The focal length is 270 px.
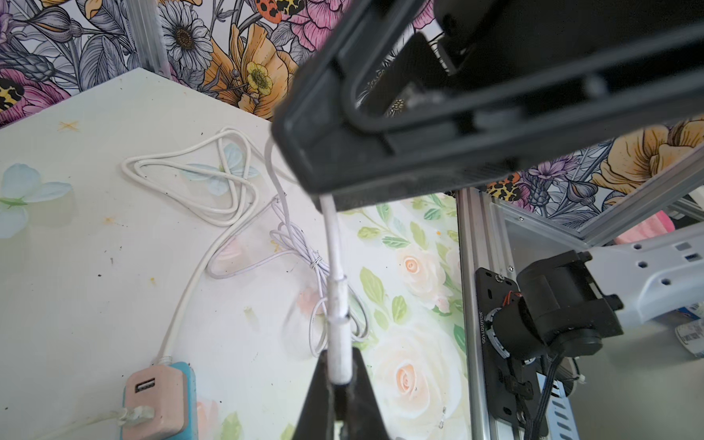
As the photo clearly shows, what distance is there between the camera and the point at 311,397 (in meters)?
0.074

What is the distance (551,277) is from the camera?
0.295m

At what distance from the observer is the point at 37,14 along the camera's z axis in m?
0.366

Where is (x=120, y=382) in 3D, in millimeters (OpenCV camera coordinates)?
(-213, 140, 240)

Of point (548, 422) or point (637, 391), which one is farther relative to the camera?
point (637, 391)

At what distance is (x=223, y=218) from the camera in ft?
1.228

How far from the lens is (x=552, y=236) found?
0.576 m

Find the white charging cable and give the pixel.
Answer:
(334, 268)

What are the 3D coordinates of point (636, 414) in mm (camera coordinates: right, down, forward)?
(391, 250, 388)

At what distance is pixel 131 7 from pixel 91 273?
19.60 inches

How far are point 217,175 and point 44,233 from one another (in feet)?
0.660

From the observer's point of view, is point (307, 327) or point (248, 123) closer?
point (307, 327)

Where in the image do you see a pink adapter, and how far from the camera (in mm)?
(151, 400), 182 mm

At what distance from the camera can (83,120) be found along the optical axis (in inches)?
15.87

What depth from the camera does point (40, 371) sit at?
0.228 metres

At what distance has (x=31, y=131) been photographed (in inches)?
14.36

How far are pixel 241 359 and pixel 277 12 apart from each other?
518 millimetres

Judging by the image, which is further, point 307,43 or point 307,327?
point 307,43

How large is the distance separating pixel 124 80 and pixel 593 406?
90.5 cm
